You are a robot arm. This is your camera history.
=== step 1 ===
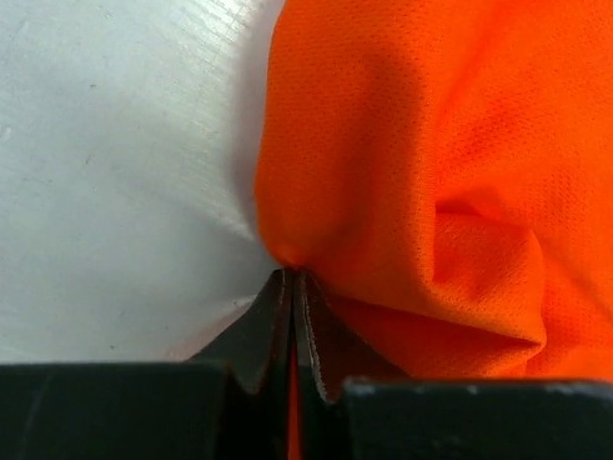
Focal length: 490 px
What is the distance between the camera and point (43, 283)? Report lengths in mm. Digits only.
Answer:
128
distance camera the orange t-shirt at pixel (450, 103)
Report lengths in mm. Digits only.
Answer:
130
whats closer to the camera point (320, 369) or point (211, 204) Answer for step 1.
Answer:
point (320, 369)
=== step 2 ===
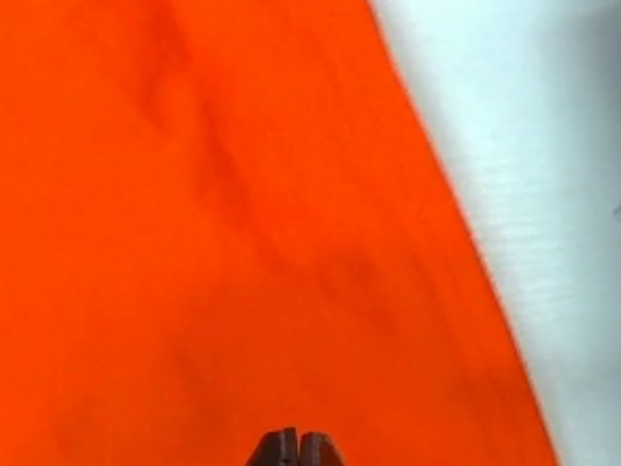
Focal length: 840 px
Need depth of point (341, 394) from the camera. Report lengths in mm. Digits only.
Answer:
238
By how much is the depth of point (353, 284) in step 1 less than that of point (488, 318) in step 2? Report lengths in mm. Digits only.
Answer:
102
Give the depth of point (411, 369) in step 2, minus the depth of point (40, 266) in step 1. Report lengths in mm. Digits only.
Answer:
113
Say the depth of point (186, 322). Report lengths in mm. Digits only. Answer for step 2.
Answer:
239
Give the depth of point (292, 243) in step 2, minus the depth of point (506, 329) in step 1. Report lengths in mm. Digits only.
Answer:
103
